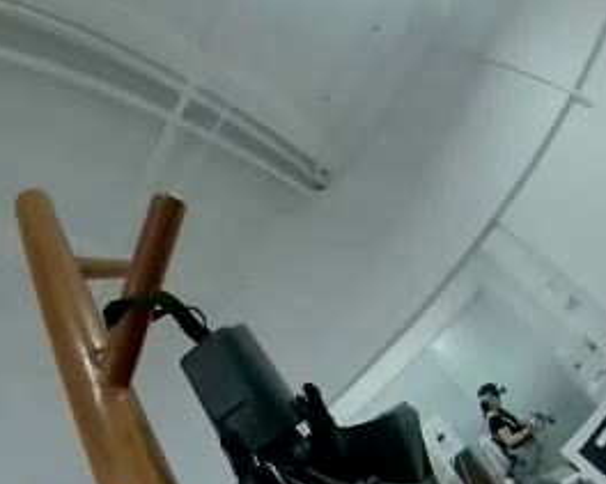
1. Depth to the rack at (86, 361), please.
approx. 13 centimetres
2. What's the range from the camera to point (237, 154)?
approx. 242 centimetres
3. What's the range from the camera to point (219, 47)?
approx. 199 centimetres
